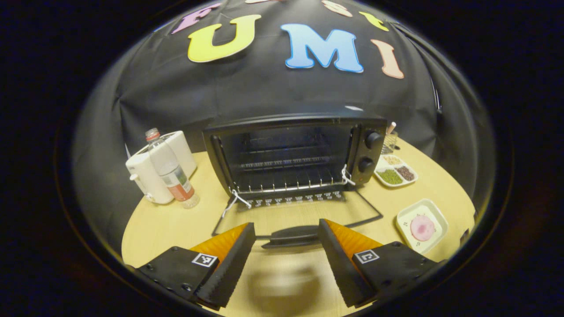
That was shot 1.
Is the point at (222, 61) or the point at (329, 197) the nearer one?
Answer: point at (329, 197)
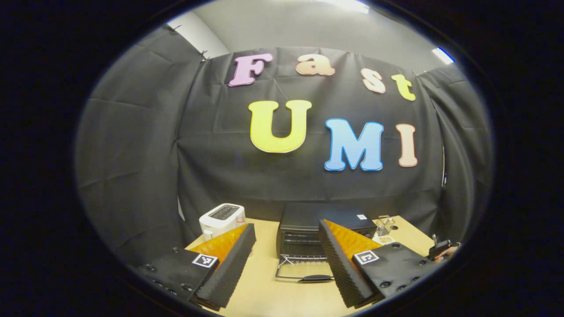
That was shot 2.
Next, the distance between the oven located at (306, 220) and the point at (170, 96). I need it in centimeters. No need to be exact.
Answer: 110
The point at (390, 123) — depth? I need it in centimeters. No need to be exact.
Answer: 65
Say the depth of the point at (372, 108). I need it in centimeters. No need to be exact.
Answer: 66
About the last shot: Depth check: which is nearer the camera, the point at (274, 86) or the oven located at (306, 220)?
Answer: oven located at (306, 220)
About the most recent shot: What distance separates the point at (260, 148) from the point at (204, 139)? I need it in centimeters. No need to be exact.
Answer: 37
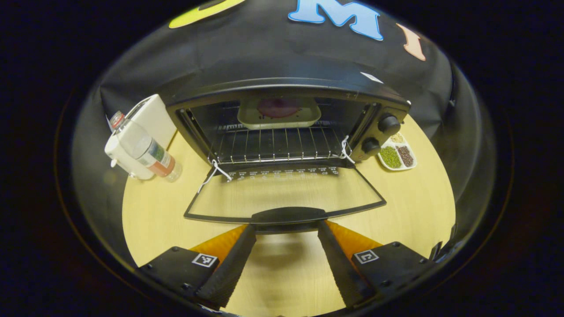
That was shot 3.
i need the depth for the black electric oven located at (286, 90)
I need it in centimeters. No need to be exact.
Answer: 12
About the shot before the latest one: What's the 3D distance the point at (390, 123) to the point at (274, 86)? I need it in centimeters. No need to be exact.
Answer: 76
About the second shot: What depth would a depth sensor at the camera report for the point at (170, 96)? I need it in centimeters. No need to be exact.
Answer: 62
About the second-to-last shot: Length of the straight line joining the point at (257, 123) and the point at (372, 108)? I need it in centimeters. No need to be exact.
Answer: 69
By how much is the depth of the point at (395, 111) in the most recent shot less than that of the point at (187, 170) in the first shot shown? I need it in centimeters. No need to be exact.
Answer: 24
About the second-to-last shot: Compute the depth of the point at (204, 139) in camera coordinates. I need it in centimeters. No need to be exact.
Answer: 77
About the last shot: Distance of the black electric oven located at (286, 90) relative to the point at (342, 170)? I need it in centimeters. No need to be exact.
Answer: 20
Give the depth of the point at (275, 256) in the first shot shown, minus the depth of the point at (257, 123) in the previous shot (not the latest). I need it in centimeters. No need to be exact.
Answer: -57
